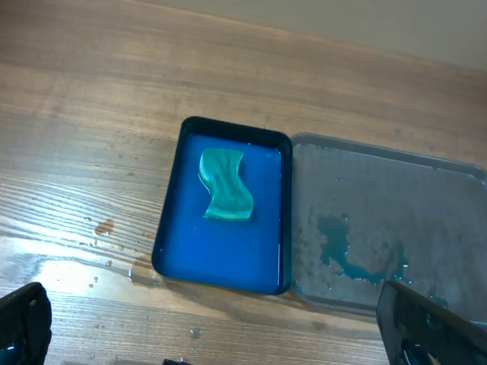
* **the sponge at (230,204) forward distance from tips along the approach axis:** 35 centimetres
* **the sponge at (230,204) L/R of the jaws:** right
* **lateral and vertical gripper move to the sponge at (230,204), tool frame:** right: 2 centimetres, then down: 17 centimetres
